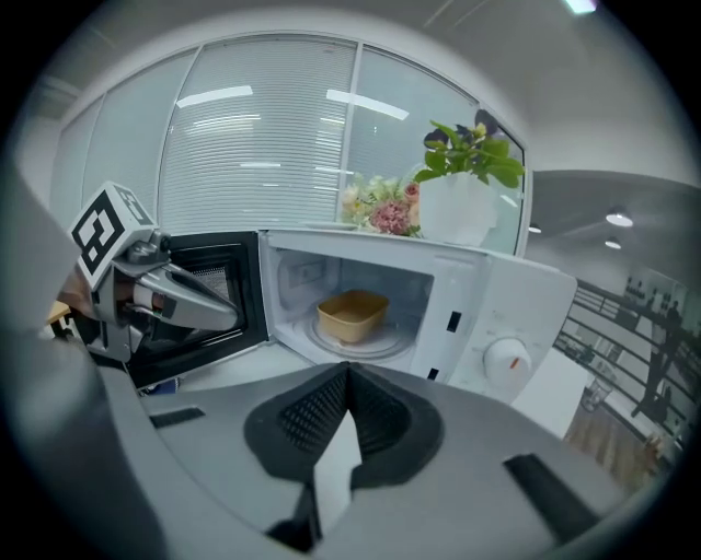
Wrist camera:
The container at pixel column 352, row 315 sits 0.38 m from the camera.
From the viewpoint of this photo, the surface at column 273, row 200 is 0.74 m away.
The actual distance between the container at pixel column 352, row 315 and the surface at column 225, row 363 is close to 0.29 m.
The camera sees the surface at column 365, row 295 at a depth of 0.42 m.
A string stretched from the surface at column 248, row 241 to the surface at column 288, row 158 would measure 0.72 m.
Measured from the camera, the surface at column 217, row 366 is 0.24 m away.
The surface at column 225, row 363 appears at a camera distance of 0.25 m.
